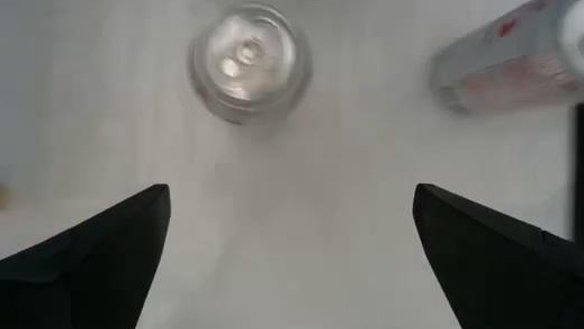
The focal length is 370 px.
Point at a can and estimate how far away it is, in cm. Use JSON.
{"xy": [532, 60], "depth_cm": 19.5}
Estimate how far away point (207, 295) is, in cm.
29.6
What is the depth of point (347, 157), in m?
0.30
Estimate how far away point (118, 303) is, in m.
0.08
